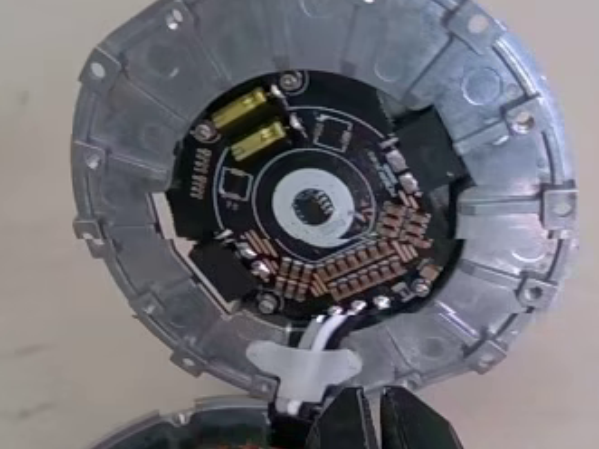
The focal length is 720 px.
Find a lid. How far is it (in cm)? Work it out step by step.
Location: (326, 194)
Edges: (77, 220), (560, 125)
Apparent size = sqrt((560 - 77)**2 + (220 - 125)**2) = 492 px
Physical size ~ 8.9 cm
Depth = focal length * physical size / apparent size = 720 * 8.9 / 492 = 13.0 cm
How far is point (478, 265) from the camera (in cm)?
13.2
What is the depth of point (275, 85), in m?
0.123
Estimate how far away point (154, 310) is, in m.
0.148
